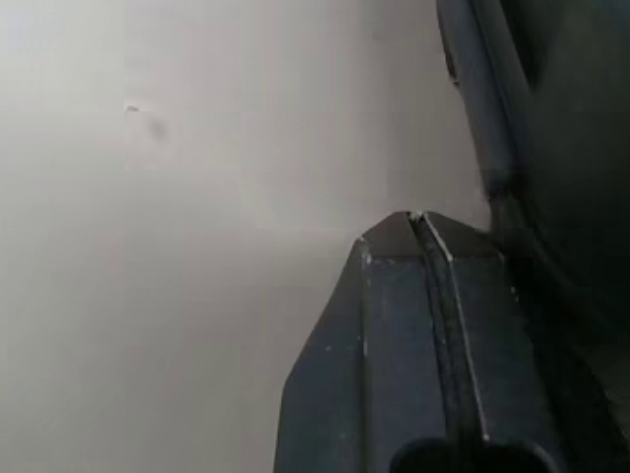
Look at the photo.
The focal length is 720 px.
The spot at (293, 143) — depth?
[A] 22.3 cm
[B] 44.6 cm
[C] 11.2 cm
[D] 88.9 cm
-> [C]
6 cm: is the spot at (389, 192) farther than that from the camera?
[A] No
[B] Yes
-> [B]
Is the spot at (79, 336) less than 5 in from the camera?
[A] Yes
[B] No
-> [A]
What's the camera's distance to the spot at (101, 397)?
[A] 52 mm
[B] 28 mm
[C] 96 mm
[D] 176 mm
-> [C]
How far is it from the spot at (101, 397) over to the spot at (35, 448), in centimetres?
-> 1.0 cm.
